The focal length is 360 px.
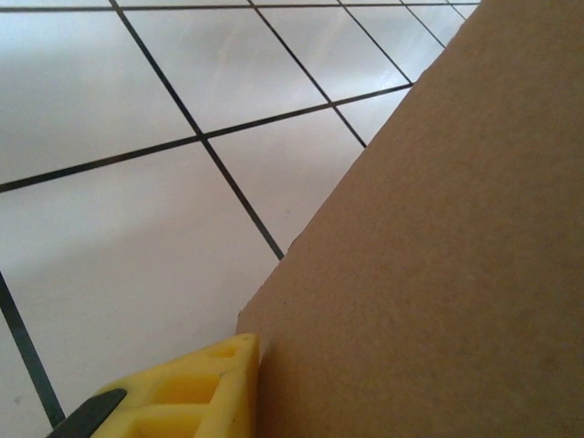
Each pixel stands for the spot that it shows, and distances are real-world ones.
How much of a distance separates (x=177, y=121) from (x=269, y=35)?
0.115 meters

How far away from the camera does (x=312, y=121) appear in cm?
22.6

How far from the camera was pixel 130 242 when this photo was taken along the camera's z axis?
0.478 feet

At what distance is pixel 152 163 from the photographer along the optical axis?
0.167 m

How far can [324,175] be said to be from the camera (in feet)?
0.679

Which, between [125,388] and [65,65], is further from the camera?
[65,65]

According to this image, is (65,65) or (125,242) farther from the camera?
(65,65)

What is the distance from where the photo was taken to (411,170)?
63 mm

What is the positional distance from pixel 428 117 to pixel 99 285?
0.412 ft

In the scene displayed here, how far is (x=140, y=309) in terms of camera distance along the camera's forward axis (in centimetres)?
13.5

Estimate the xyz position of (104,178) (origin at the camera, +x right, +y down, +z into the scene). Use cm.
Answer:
(-8.0, -1.8, 15.5)

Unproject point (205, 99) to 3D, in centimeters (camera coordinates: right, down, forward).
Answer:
(-4.7, -6.7, 20.0)

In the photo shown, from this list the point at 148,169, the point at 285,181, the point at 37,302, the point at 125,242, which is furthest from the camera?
the point at 285,181

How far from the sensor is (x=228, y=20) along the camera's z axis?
0.245 m

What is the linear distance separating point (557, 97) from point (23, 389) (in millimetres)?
148

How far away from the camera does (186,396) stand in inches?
2.86

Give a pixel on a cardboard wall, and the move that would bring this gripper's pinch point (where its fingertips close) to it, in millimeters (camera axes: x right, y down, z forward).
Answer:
(438, 256), offset (19, -29, -43)
